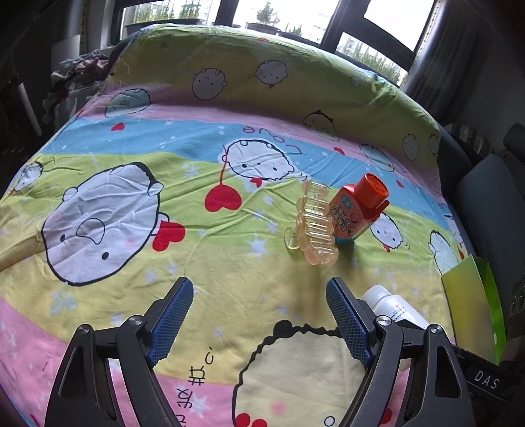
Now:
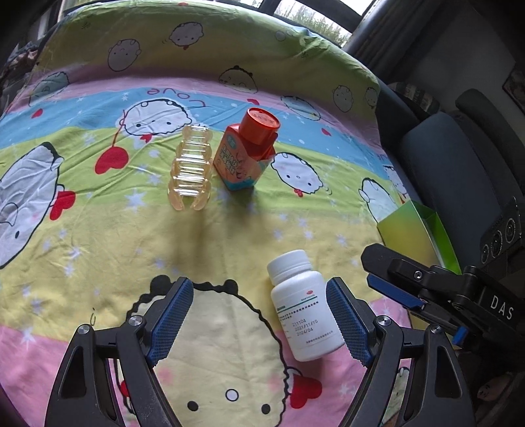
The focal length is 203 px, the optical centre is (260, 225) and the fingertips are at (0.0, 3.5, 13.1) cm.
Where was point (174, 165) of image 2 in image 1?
[301, 219]
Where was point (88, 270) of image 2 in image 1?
[206, 310]
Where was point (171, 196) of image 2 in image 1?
[309, 252]
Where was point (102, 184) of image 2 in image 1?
[216, 223]
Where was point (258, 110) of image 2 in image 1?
[371, 175]
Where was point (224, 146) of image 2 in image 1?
[337, 204]
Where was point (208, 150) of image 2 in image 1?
[326, 207]
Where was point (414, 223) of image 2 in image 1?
[472, 276]
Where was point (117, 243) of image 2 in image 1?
[244, 288]
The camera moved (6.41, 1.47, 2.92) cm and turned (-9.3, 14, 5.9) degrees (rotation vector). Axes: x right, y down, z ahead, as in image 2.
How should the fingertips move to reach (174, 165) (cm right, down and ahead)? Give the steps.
Match in image 1: (301, 219)
Lens distortion: too large to triangulate
Depth by eye ≈ 15.7 cm
Right of the camera ≈ -7.3 cm
Down from the camera ≈ -5.1 cm
Offset = (right, down, depth) - fingertips = (-7.3, -5.1, 15.7) - (0.0, 3.5, 13.1) = (-7.3, -8.6, 2.6) cm
Would closing now pinch that exact spot? no
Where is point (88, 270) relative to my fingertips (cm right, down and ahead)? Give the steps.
Match in image 1: (206, 310)
Lens distortion: too large to triangulate
Depth by eye ≈ 11.5 cm
Right of the camera ≈ -13.6 cm
Down from the camera ≈ 3.6 cm
Offset = (right, down, depth) - fingertips = (-13.6, 3.6, 11.5) - (0.0, 3.5, 13.1) = (-13.6, 0.1, -1.6) cm
Would closing now pinch that exact spot? no
